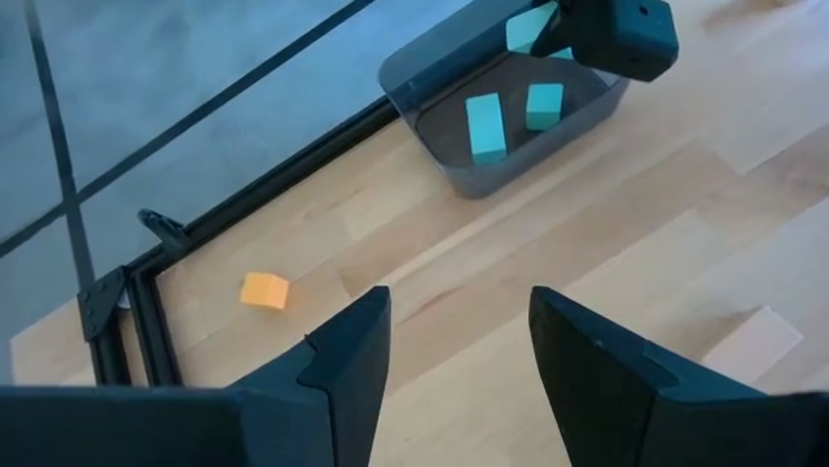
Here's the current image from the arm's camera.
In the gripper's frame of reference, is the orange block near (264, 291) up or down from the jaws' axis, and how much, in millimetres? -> Down: 123 mm
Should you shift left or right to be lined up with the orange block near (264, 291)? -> Left
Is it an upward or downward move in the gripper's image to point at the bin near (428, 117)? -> Up
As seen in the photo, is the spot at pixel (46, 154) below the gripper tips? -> No
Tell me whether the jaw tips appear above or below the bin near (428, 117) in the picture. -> Below
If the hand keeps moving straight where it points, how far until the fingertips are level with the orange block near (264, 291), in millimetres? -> 252 mm
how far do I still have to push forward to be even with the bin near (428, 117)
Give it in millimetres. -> 362 mm
